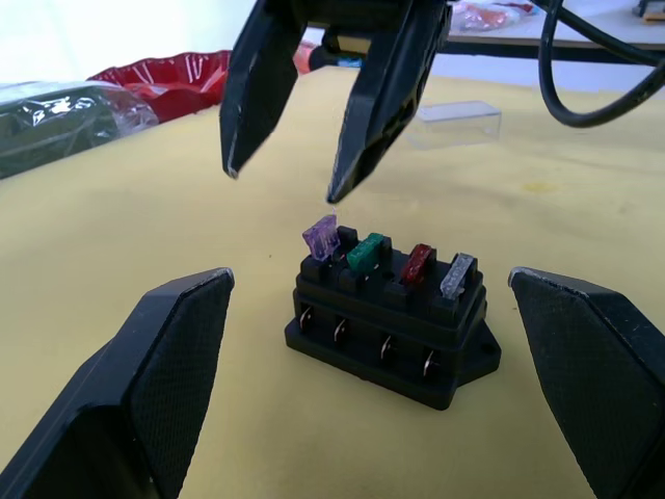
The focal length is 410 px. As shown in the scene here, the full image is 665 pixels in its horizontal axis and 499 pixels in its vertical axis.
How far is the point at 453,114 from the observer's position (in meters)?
0.338

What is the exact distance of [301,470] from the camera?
121 mm

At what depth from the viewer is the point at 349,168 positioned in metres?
0.131

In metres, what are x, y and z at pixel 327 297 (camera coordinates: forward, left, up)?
(0.151, 0.002, -0.019)

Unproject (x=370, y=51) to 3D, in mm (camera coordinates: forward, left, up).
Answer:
(134, -13, 63)

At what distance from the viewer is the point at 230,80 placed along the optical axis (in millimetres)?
149

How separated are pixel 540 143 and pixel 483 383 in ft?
0.818

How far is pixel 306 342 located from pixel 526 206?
165 mm

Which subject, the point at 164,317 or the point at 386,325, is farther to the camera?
the point at 386,325

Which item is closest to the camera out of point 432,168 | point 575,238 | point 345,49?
point 345,49

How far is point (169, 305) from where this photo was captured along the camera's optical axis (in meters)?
0.073

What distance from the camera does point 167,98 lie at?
0.464m

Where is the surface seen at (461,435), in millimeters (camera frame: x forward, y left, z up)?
(128, -41, -59)

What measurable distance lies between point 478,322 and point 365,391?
0.050 metres

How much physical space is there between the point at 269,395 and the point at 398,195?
160mm

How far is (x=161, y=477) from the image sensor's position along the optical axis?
0.208 feet

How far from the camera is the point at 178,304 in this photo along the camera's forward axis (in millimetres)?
74

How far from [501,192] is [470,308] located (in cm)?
14.5

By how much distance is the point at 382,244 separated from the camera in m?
0.158

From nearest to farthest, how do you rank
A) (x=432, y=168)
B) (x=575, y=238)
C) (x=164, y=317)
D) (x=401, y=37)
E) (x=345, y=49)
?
1. (x=164, y=317)
2. (x=401, y=37)
3. (x=345, y=49)
4. (x=575, y=238)
5. (x=432, y=168)

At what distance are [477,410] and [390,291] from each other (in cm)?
4.9

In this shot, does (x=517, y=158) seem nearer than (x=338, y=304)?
No

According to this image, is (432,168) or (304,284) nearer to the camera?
(304,284)
